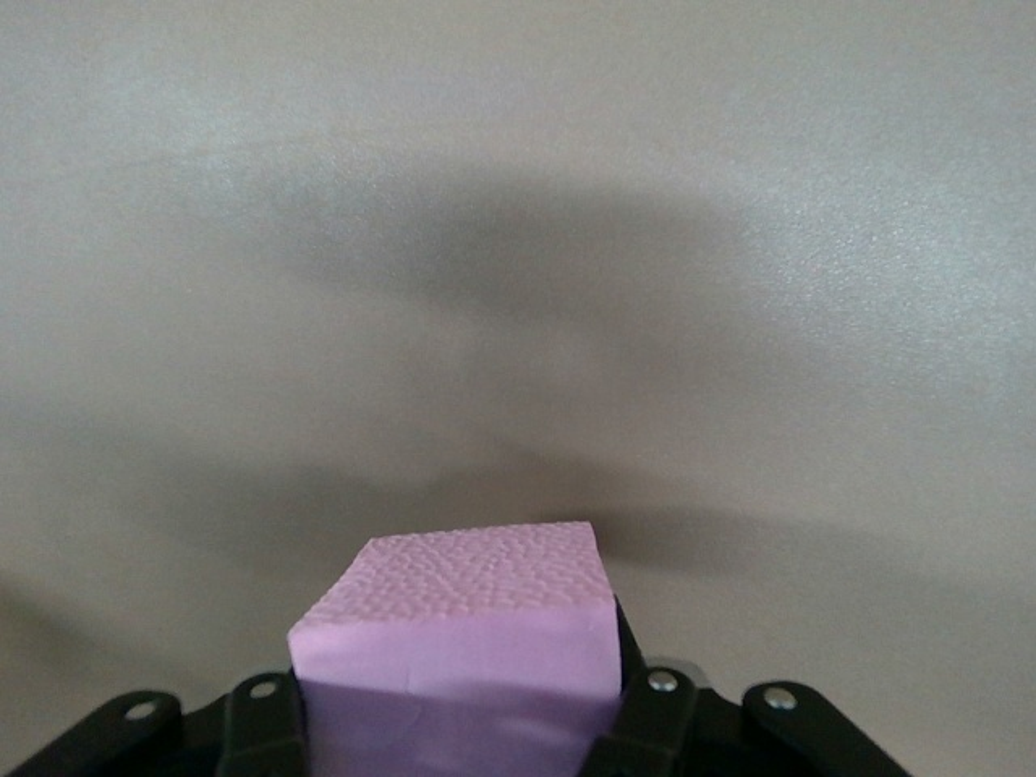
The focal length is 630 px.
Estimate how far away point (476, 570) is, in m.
0.134
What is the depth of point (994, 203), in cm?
15.8
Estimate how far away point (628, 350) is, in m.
0.191
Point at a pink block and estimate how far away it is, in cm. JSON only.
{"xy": [458, 654], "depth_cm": 11.2}
